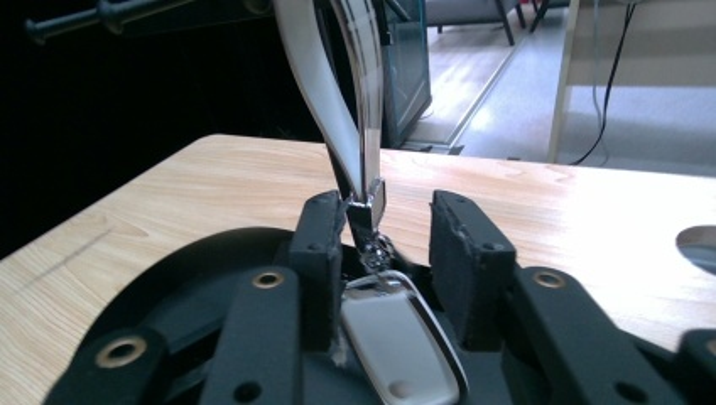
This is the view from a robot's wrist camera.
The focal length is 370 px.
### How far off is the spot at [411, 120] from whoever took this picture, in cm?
187.1 cm

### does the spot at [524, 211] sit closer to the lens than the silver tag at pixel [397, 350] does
no

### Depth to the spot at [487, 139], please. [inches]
67.4 in

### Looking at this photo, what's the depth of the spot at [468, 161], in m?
0.348 m

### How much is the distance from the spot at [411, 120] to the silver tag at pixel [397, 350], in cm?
180.0 cm

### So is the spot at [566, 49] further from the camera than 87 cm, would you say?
yes

